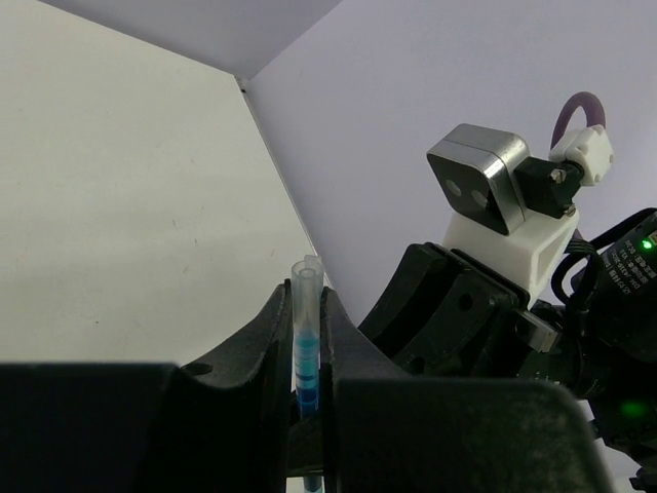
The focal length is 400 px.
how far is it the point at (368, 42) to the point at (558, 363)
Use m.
Approximately 0.68m
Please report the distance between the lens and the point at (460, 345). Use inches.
Approximately 6in
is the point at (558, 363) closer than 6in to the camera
Nope
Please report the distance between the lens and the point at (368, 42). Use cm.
Approximately 72cm
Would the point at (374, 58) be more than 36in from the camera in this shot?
Nope
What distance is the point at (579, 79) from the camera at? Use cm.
Approximately 59cm
